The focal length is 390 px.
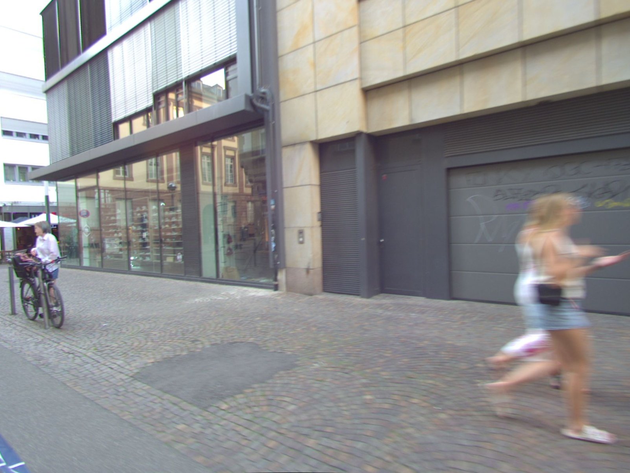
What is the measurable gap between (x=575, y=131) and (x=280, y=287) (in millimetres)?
5928

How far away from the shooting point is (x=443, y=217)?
23.4ft

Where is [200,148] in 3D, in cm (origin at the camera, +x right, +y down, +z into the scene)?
(-312, -233, 1057)

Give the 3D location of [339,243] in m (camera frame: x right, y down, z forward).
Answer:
(0.50, 0.15, 8.07)

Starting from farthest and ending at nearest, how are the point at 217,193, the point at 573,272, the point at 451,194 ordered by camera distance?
the point at 217,193, the point at 451,194, the point at 573,272

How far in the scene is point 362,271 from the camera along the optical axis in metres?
7.76

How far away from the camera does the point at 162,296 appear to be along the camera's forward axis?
8.86m

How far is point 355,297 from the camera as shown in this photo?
787cm

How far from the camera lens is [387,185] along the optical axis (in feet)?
25.4

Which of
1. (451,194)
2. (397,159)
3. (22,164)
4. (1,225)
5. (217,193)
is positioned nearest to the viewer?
(451,194)

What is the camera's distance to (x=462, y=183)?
6970mm

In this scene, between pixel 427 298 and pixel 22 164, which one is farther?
pixel 22 164

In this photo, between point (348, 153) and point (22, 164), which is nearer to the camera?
point (348, 153)

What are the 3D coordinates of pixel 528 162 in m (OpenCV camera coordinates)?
(3.36, -1.13, 6.37)

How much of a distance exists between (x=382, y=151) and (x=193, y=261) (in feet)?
19.4

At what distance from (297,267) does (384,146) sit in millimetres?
2974

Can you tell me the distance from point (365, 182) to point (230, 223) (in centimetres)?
452

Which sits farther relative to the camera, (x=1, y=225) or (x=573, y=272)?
(x=1, y=225)

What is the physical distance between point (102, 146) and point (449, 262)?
1243 centimetres

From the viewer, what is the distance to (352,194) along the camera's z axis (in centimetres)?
782

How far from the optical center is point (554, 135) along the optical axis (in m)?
6.03

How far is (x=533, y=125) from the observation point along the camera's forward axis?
621cm

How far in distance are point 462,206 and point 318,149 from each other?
306 centimetres
